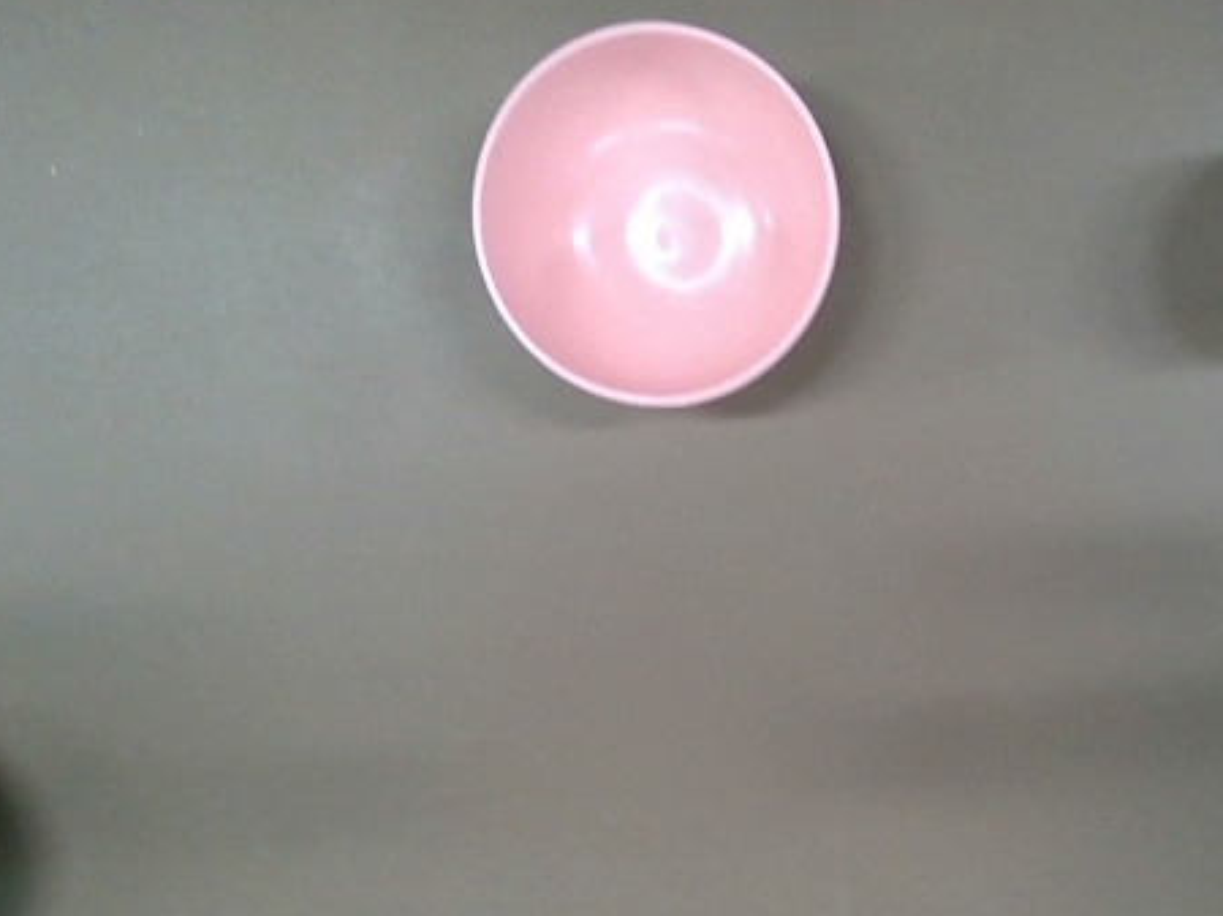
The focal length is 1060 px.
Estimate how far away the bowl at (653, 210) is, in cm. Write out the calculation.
True size ≈ 13.8 cm
Edge pixels: (474, 214), (838, 214)
Size in the image = 838 − 474 = 364 px
Depth = focal length × true size / size in the image = 1060 × 13.8 / 364 = 40.2 cm
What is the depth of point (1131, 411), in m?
0.450
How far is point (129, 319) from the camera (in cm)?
45.9
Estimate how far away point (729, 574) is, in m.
0.471
